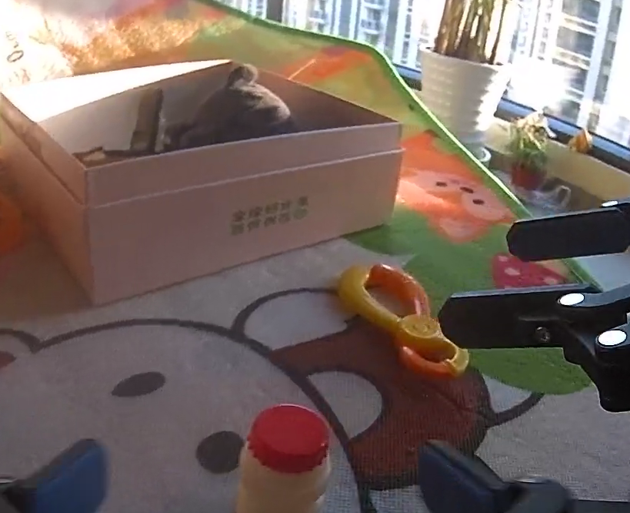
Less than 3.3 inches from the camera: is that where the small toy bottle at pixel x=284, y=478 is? no
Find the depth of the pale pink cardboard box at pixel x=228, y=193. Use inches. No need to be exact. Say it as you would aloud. eleven inches
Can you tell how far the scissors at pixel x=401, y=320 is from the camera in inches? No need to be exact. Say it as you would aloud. ten inches
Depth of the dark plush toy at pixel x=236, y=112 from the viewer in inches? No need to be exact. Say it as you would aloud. thirteen inches
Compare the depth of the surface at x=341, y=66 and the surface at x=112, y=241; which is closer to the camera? the surface at x=112, y=241
